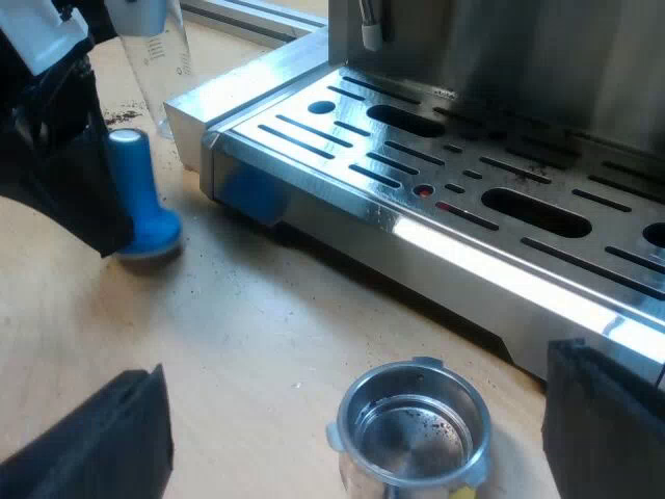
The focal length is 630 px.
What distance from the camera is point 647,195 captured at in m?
0.313

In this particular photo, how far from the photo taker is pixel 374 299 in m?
0.356

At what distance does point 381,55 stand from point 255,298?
0.192 meters

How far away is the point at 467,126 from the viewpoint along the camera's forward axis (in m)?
0.379

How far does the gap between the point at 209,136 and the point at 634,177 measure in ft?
0.812

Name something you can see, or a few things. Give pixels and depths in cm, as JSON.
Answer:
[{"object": "metal holder", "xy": [414, 421], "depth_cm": 27.2}, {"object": "table", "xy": [260, 322], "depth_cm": 35.0}, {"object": "drip tray", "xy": [436, 178], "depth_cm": 34.0}]

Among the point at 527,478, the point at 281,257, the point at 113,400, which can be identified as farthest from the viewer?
the point at 281,257

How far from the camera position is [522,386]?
0.304 meters

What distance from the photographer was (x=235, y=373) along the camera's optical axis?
1.065 feet

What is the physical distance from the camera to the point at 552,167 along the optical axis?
33.8 centimetres

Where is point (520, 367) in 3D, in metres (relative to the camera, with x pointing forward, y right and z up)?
(0.313, 0.087, -0.052)

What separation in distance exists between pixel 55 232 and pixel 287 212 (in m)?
0.172

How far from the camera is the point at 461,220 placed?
1.022ft

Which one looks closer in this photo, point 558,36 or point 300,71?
point 558,36

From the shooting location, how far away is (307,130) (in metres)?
0.392

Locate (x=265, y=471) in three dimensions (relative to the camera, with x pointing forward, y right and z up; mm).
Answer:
(281, -34, -93)

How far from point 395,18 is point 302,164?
0.126 m

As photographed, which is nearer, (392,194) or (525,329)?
(525,329)
